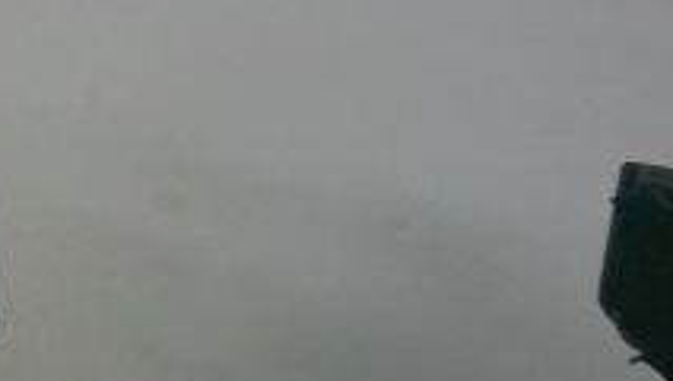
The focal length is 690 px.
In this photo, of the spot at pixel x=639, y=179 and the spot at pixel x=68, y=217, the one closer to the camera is the spot at pixel x=639, y=179.
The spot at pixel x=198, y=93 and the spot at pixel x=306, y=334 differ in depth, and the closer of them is the spot at pixel x=306, y=334.
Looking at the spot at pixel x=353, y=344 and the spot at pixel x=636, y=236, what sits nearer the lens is the spot at pixel x=636, y=236.
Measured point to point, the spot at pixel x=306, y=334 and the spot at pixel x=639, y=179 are 3.4 inches apart.
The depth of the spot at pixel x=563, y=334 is 6.4 inches.
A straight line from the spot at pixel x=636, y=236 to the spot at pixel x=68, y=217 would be 5.2 inches long.
